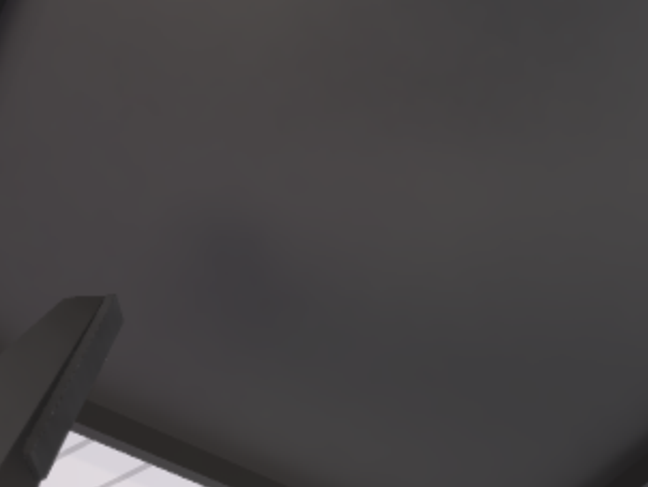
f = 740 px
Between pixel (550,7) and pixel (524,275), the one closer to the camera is pixel (550,7).
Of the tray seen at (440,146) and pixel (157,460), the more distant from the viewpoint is pixel (157,460).
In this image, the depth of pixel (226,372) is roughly 19 centimeters.
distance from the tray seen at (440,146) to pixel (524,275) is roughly 4 centimeters
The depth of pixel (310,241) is 17 centimeters.
